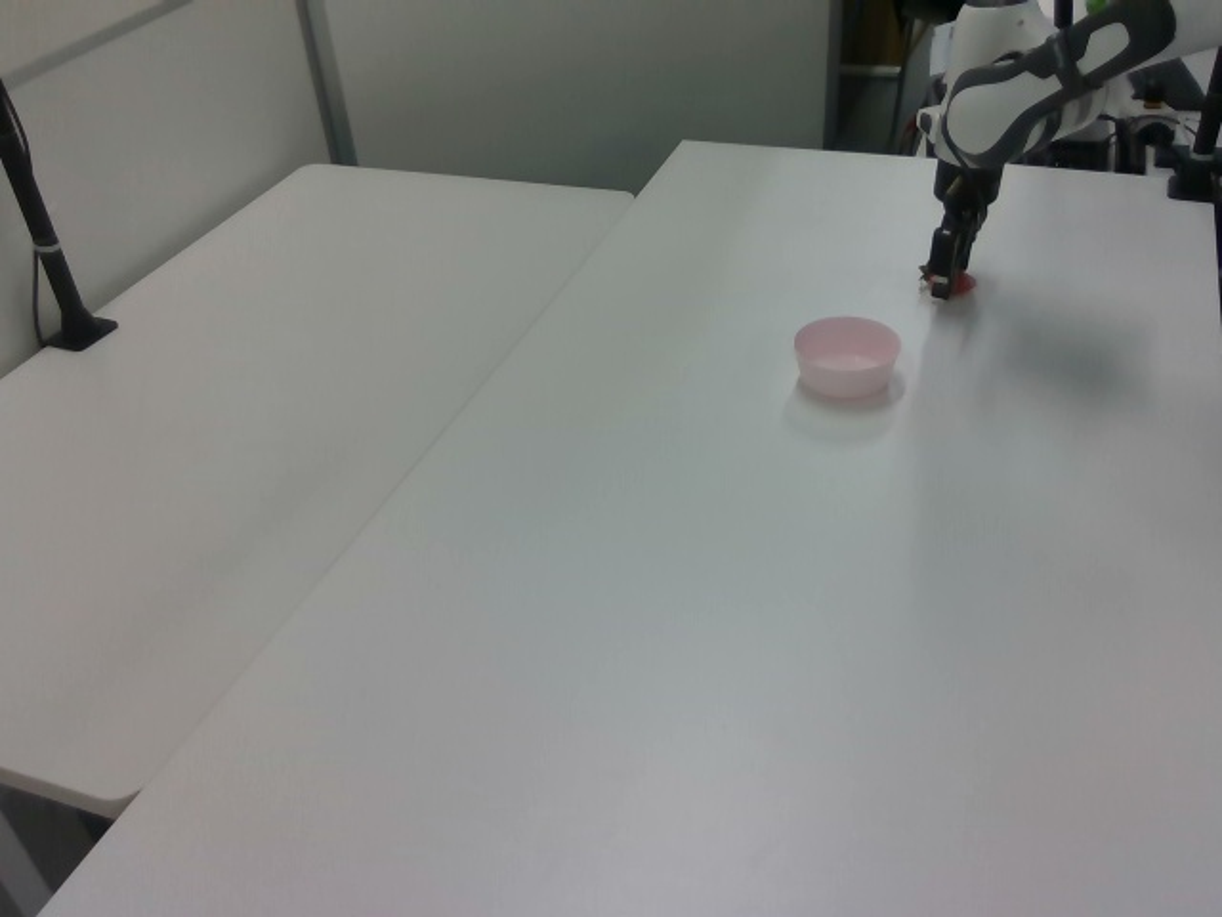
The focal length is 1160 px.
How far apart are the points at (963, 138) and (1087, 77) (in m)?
0.140
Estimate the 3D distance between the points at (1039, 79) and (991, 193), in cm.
25.5
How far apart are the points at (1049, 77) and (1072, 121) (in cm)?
11.5
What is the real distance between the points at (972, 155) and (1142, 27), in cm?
20.7
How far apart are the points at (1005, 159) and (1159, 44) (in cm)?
18.7
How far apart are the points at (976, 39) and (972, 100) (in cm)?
11.4
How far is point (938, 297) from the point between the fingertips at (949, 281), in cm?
4.9
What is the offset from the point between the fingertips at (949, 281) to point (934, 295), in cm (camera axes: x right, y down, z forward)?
-2.9, 2.2, -3.4
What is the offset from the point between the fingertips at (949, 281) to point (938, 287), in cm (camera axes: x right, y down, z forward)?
-2.7, 1.4, -4.5
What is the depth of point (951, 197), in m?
1.358
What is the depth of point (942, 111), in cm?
131.4
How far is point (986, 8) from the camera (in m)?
1.218
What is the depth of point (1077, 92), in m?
1.087
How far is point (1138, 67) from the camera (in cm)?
105.4
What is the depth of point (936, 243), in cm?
136.6
